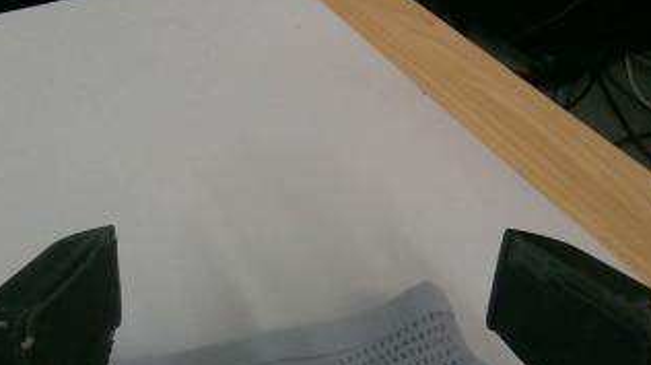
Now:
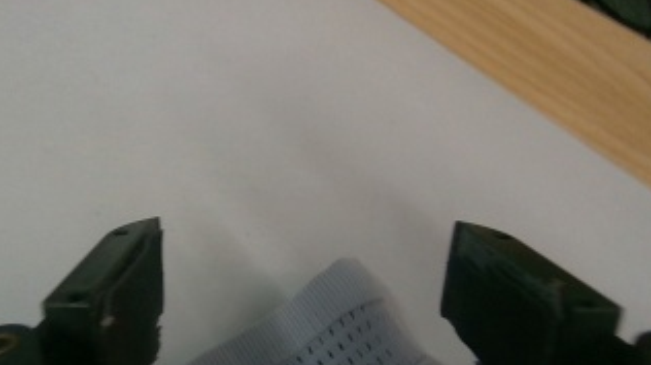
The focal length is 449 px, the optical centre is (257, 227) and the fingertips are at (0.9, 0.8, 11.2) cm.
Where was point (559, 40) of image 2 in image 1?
[585, 164]
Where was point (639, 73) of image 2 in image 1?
[649, 200]
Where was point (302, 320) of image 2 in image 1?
[350, 334]
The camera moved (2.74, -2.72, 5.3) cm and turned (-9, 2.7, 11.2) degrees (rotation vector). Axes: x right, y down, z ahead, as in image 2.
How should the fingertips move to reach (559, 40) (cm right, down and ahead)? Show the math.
In image 1: (585, 164)
Lens distortion: small, but the point shifts too little to triangulate reliably
Estimated depth ≈ 21.2 cm
Right of the camera ≈ 14.4 cm
Down from the camera ≈ -9.0 cm
Offset = (right, down, depth) - fingertips = (14.4, -9.0, 21.2) - (0.9, 0.8, 11.2) = (13.5, -9.8, 10.0) cm
Between the fingers? no
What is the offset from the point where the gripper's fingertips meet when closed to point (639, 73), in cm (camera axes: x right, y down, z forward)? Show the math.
In image 1: (649, 200)
Lens distortion: small
Corrected for the turn = (649, 200) rotated by (9, -2.7, -11.2) degrees = (607, 57)
Disparity in x = 607 - 639 = -32 px
Pixels from centre = 607 - 257 = 350 px
Depth = (focal length * move right - pixels from centre * move ahead) / disparity = (449 * 2.74 - 350 * 5.3) / (-32) = (1230.26 - 1855) / (-32) = -624.74 / (-32) = 19.5 cm
Right of the camera ≈ 16.8 cm
Down from the camera ≈ -6.8 cm
Offset = (right, down, depth) - fingertips = (16.8, -6.8, 19.5) - (0.9, 0.8, 11.2) = (15.9, -7.6, 8.3) cm
Between the fingers? no
